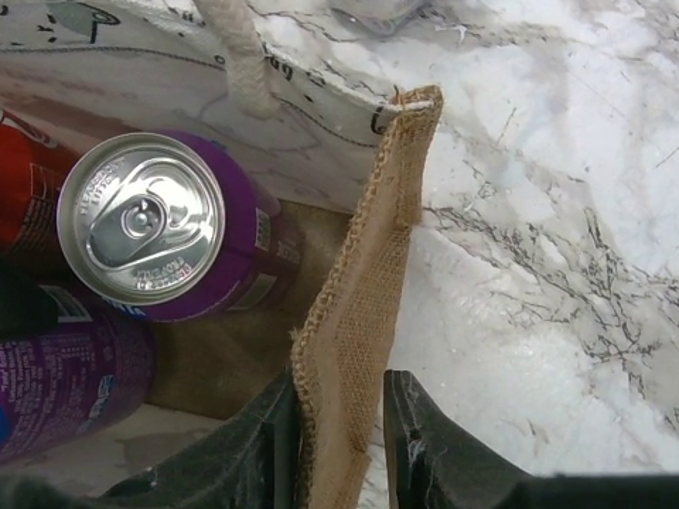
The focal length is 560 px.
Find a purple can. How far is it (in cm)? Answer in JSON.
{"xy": [170, 231], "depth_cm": 17.3}
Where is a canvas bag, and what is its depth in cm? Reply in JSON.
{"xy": [91, 64], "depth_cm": 16.9}
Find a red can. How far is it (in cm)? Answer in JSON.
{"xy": [3, 170], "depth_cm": 18.1}
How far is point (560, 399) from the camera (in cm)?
28.1
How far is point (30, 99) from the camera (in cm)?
19.8
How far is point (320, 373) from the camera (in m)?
0.13
